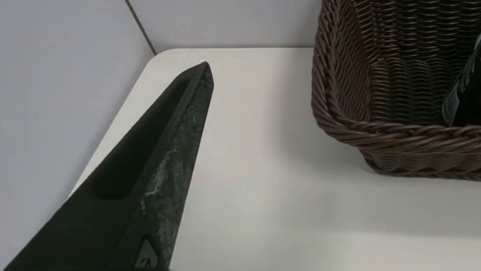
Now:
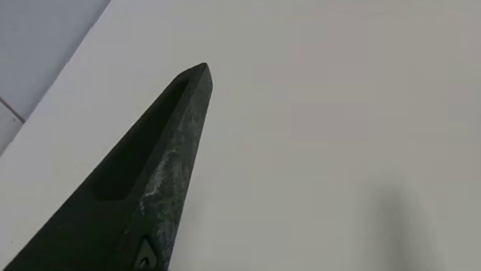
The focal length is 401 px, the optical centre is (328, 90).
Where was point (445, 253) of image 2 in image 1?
out of view
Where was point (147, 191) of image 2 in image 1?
on the gripper
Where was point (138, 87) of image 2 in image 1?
out of view
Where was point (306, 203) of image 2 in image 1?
out of view
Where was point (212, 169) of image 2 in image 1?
out of view
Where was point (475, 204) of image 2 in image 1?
out of view
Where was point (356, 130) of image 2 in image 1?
out of view
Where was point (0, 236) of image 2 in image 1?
out of view
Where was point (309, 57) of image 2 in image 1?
out of view
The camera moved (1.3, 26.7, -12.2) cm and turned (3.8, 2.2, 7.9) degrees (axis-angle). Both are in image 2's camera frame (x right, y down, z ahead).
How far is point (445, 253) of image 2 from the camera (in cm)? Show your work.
Match in image 1: out of view, so can't triangulate
Estimated depth ≈ 17.3 cm
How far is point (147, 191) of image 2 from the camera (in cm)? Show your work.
Match in image 1: it moves with the camera, so can't triangulate
Estimated depth ≈ 7.6 cm
